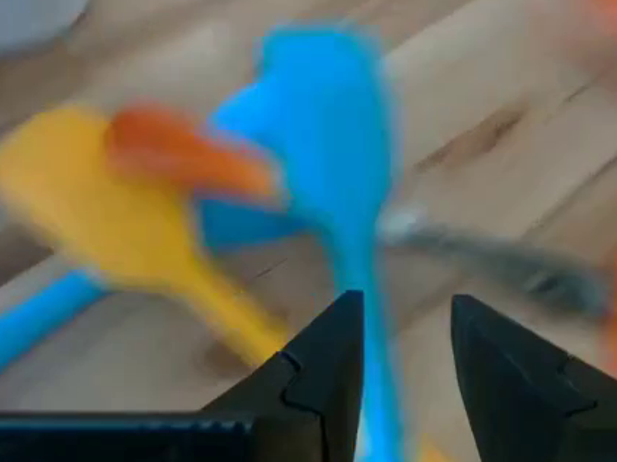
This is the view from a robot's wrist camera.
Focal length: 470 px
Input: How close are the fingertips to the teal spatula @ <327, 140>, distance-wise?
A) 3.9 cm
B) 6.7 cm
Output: B
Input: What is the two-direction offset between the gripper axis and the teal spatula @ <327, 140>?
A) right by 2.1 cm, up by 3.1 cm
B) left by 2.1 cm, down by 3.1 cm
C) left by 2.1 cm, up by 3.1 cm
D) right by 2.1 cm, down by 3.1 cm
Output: C
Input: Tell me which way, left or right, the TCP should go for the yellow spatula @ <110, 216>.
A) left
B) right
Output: A
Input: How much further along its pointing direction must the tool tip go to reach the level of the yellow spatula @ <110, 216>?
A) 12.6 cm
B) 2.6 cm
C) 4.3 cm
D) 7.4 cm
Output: C
